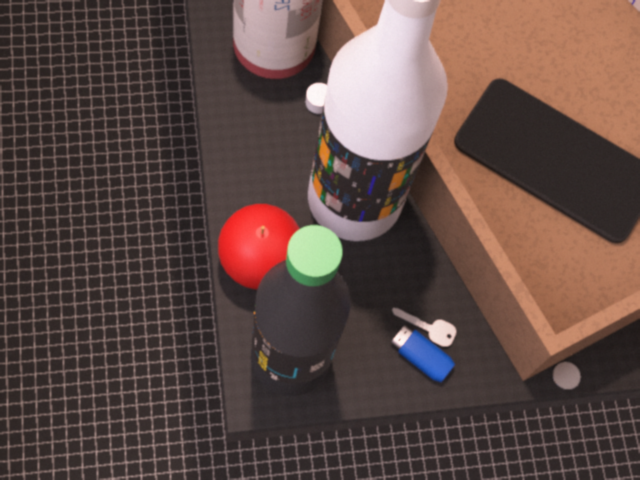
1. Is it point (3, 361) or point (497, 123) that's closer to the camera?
point (497, 123)
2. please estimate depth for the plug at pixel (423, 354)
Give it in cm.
roughly 81cm
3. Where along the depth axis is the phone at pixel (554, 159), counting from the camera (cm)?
roughly 88cm
